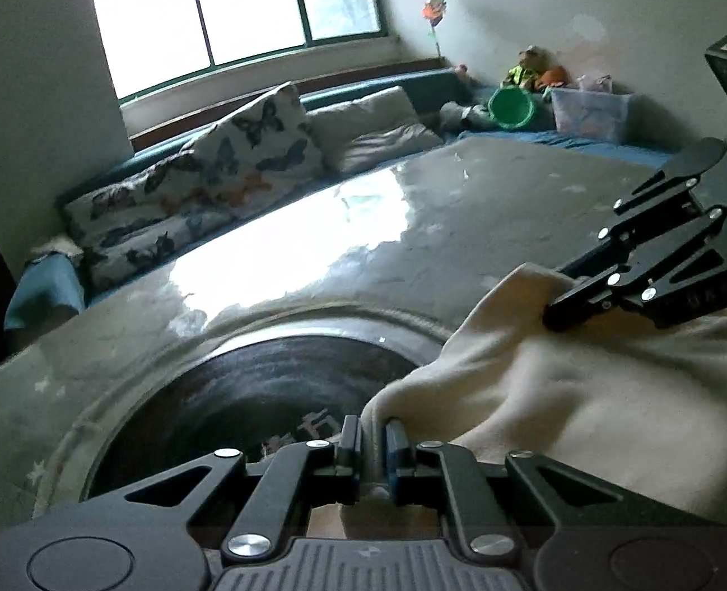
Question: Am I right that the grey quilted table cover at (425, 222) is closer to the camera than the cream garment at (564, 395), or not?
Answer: No.

